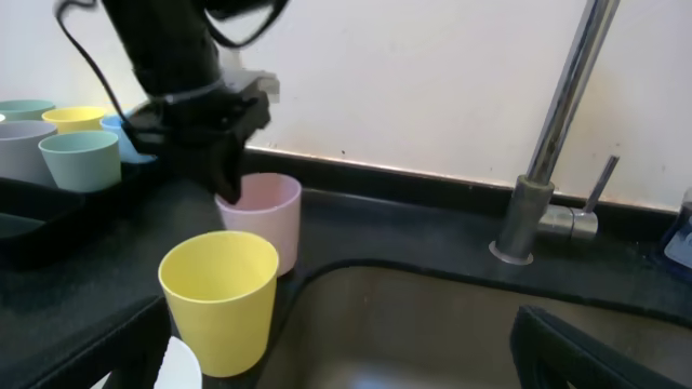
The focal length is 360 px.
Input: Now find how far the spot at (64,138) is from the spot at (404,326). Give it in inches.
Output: around 17.4 inches
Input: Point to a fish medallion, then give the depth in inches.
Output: The camera can't see the fish medallion from here.
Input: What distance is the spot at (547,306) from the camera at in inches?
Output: around 14.4 inches
